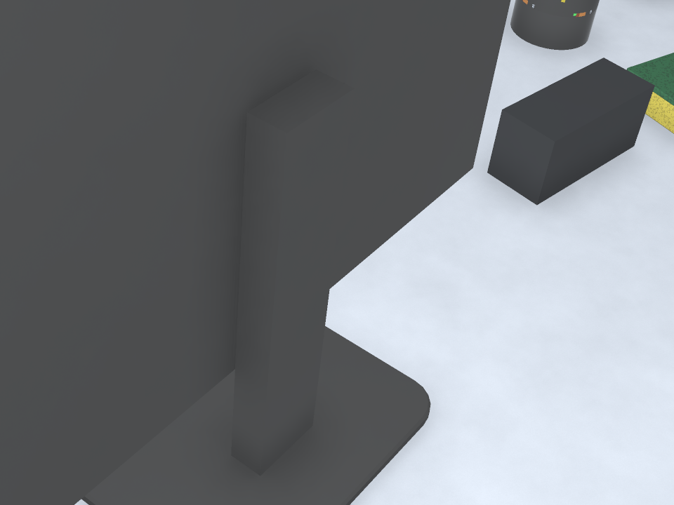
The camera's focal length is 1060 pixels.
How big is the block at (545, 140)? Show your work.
Real size ≈ 17.1 cm
Edges: (491, 174), (645, 80)
Apparent size = √((645 - 491)² + (174 - 80)²) = 180 px
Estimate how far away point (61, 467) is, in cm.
53.4
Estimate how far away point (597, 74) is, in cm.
98.7
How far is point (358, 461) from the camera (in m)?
0.70
